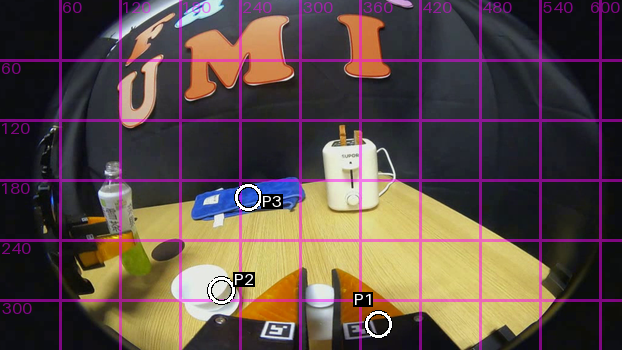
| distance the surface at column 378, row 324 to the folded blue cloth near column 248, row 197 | 22.8 inches |
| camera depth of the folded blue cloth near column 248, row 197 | 23.3 inches |
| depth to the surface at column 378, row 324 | 2.3 inches |
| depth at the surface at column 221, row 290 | 6.7 inches |
